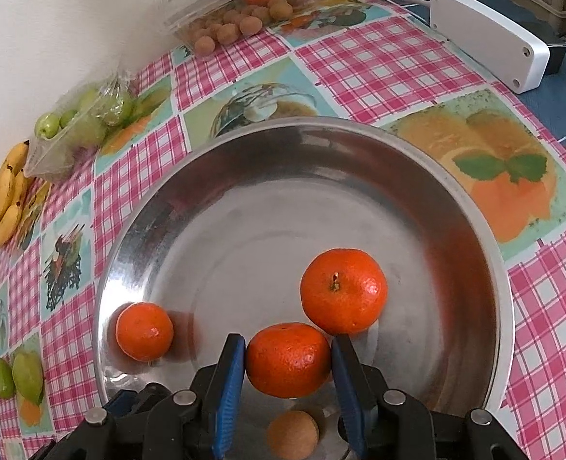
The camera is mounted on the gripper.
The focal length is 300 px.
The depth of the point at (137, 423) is 6.5 centimetres.
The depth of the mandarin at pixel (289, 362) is 10.6 centimetres.
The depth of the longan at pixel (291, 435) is 11.3 centimetres.
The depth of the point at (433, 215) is 13.4 centimetres.
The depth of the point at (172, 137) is 25.6 centimetres.
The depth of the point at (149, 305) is 16.6 centimetres.
